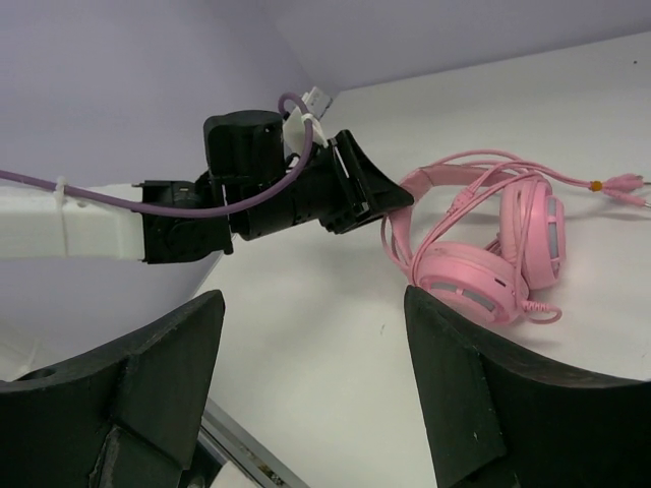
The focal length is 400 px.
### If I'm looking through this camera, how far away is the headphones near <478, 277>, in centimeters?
Estimated at 34.4 cm.

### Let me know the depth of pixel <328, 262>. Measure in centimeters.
60.8 cm from the camera.

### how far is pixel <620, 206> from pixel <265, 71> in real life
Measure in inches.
Somewhere around 29.3 in.

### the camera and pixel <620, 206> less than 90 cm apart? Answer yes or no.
yes

